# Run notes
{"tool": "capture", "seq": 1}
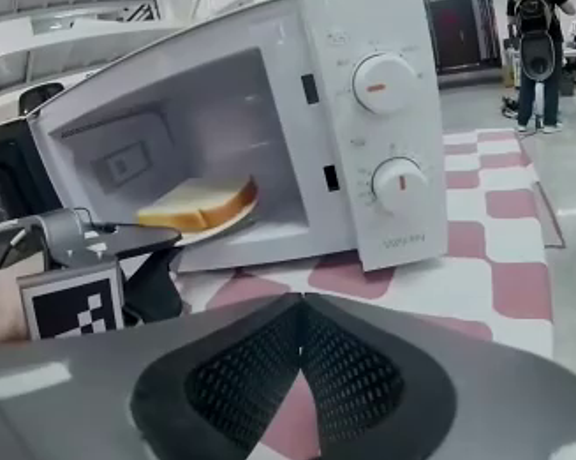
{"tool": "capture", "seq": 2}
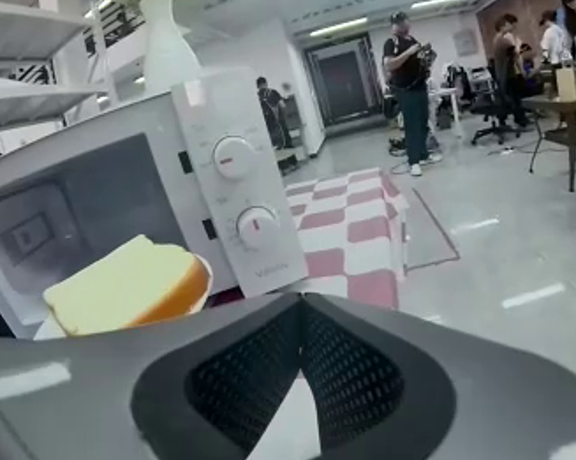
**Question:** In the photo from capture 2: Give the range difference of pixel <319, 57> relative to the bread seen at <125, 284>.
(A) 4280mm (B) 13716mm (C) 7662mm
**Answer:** A

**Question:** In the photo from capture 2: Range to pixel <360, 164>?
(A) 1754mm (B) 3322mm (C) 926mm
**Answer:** B

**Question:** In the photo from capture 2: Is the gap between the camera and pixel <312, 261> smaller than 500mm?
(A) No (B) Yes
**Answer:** B

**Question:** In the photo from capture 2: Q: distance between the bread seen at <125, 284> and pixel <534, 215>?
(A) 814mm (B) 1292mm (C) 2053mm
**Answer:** C

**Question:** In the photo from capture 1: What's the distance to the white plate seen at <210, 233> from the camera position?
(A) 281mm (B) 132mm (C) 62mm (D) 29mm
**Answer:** A

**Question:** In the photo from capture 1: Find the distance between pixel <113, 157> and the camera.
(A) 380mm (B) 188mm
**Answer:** A

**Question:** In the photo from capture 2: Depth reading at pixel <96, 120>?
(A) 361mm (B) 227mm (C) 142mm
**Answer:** B

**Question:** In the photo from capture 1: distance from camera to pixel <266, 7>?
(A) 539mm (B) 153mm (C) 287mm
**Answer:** B

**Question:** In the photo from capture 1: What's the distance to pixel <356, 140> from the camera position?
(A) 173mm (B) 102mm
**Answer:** A

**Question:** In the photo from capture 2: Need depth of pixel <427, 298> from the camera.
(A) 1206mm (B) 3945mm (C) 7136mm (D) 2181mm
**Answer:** A

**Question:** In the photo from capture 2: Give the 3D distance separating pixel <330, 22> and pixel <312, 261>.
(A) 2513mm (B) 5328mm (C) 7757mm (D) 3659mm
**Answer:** B

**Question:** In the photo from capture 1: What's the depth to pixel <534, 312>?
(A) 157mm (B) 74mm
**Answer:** A

